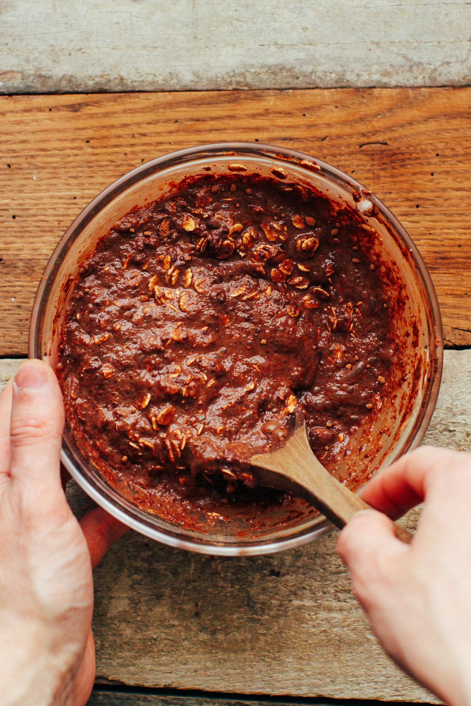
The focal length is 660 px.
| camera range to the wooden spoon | 33.1 centimetres. |
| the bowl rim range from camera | 37.8 centimetres. |
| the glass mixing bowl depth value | 38.7 centimetres. |
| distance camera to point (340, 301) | 39.1 centimetres. |
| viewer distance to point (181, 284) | 37.9 centimetres. |
